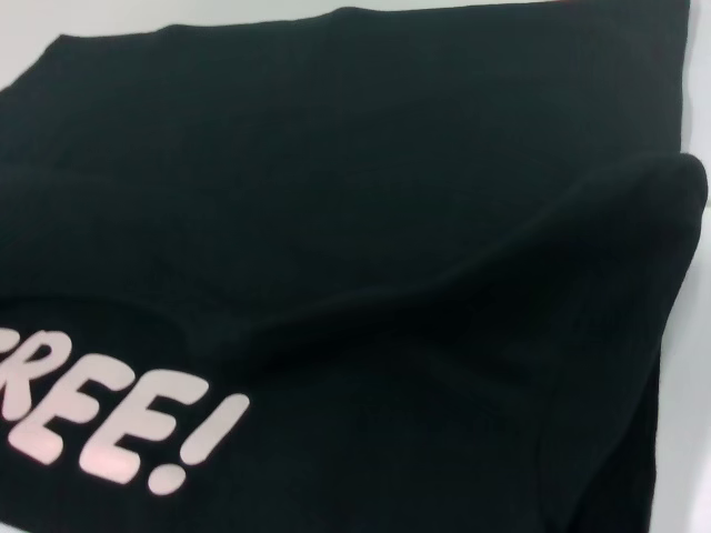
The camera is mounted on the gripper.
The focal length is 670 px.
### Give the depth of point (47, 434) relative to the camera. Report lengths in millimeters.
The depth is 293 mm.

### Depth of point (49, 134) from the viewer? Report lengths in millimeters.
Depth: 493 mm.

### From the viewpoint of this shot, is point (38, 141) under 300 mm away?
nope

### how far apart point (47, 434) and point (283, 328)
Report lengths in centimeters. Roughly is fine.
Approximately 11 cm.

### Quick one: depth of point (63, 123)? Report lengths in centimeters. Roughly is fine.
It's 50 cm away.

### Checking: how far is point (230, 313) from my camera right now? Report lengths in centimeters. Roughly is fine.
Maybe 32 cm.

